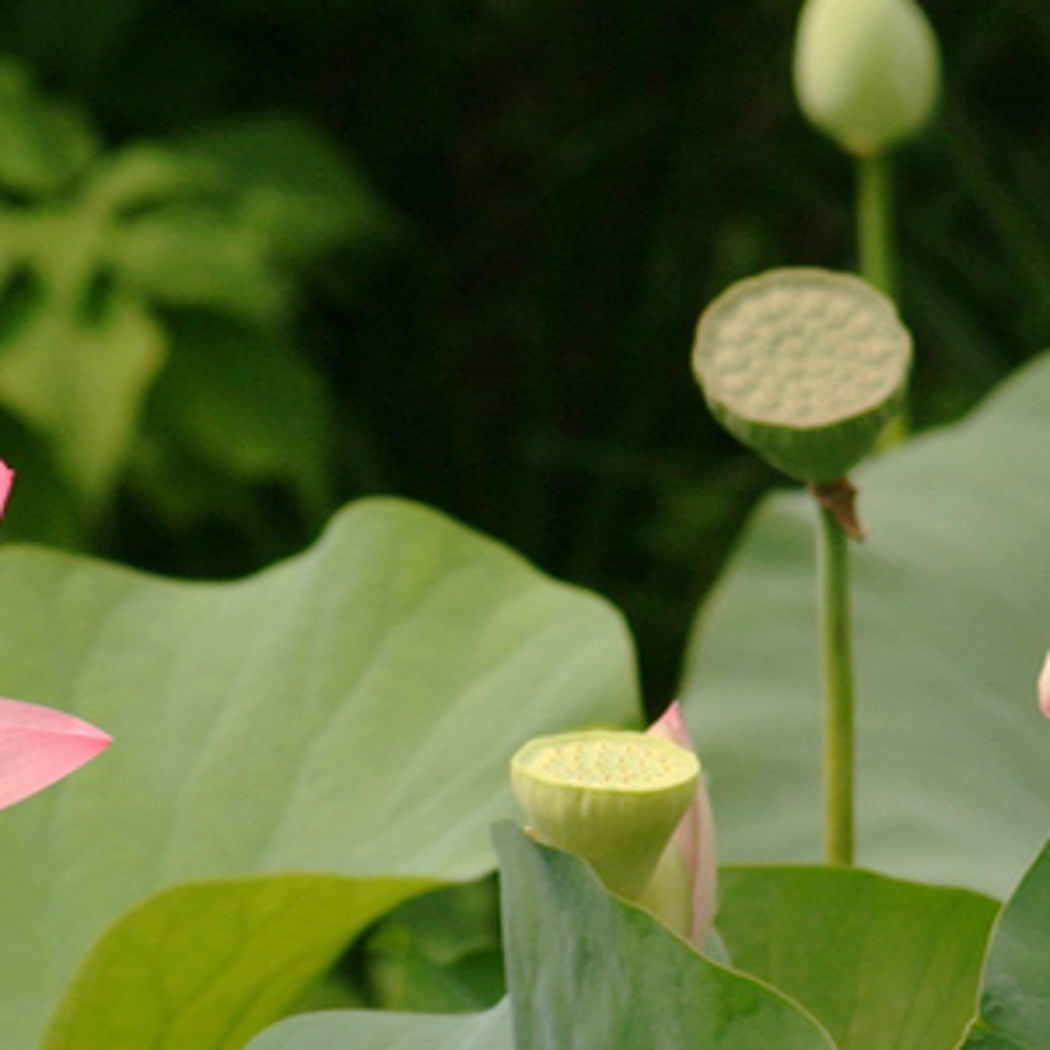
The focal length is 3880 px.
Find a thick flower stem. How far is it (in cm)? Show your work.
Position in the image: (834, 659)
Endpoints: (831, 484), (841, 866)
Span in the image = √((841 − 831)² + (866 − 484)²) = 382 px
Physical span ≈ 8.7 cm
Depth = focal length × physical span ÷ span in the image = 3880 × 8.7 ÷ 382 = 88.4 cm
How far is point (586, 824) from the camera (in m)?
0.773
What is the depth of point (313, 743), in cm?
110.7
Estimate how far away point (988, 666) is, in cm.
131.5
